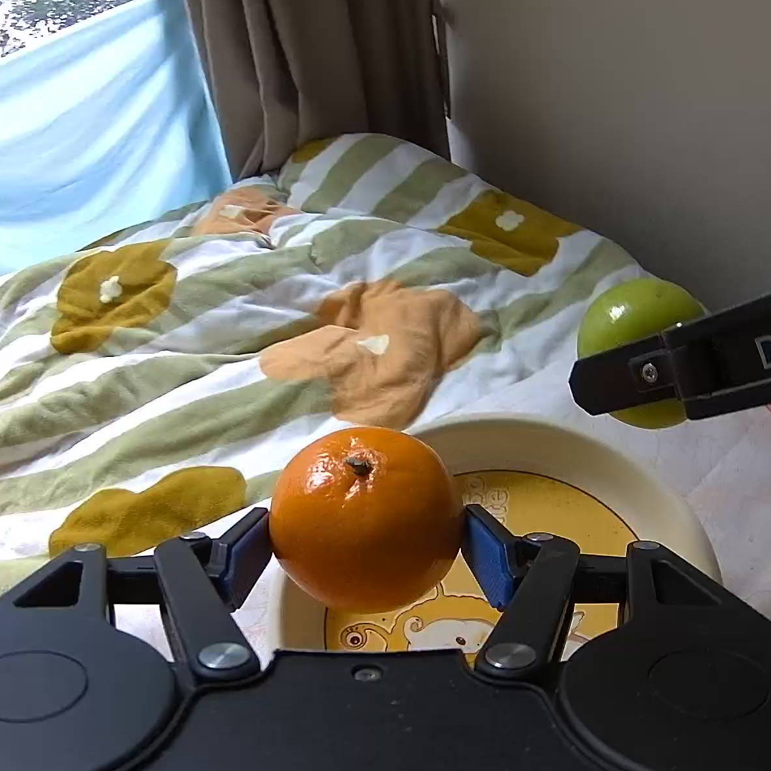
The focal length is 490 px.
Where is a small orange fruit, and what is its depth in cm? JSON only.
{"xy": [366, 508], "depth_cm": 12.1}
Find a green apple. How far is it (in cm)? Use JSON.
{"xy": [636, 308], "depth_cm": 13.5}
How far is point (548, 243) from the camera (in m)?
0.705
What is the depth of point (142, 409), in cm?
57.3
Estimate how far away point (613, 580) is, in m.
0.090
